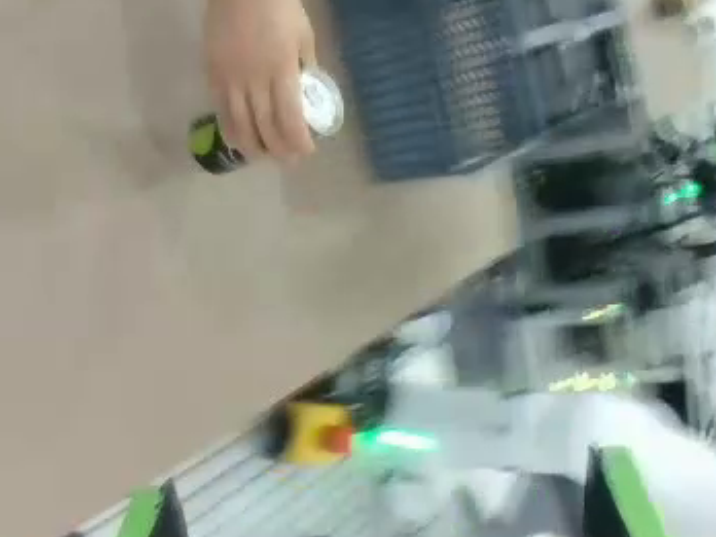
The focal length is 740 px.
**Question:** Please tell me whether the spot at pixel (645,60) or the spot at pixel (225,391) is farther from the camera.
**Answer:** the spot at pixel (645,60)

**Question:** Please tell me whether the spot at pixel (566,299) or the spot at pixel (122,95) is farther from the camera.
**Answer:** the spot at pixel (566,299)

**Question:** Please tell me whether the spot at pixel (682,466) or the spot at pixel (114,175) is farther from the camera.
**Answer:** the spot at pixel (682,466)

**Question:** distance the spot at pixel (114,175) and the spot at pixel (566,299)
(in cm)
**Answer:** about 252.0 cm

**Question:** Depth of the spot at pixel (112,38) from the viewer in cm?
**Answer:** about 62.1 cm

**Question:** How far off is the spot at pixel (112,38) from the spot at pixel (122,95) in cm?
**Answer:** about 5.4 cm

